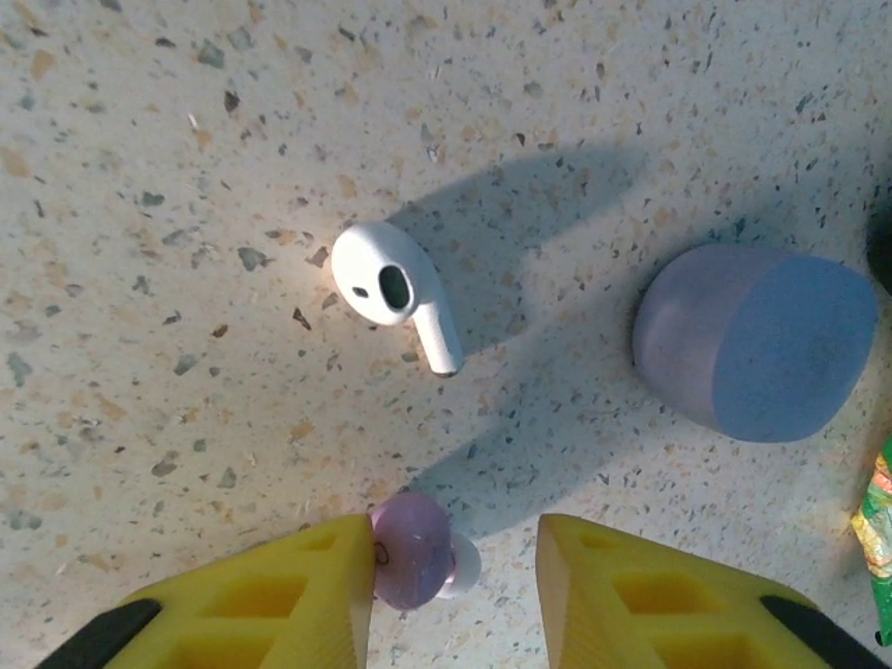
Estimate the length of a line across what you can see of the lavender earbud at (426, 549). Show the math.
True span ≈ 1.7 cm
Endpoints: (423, 494), (429, 600)
Apparent span = √((429 − 423)² + (600 − 494)²) = 106 px
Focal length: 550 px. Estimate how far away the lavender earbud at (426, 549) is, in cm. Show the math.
Distance from the camera = focal length × true span ÷ apparent span = 550 × 1.7 ÷ 106 = 8.8 cm
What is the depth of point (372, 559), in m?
0.090
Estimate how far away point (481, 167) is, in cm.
9.2
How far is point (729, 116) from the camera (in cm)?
11.6
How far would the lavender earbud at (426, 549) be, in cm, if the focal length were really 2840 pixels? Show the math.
Distance from the camera = focal length × true span ÷ apparent span = 2840 × 1.7 ÷ 106 = 45.5 cm
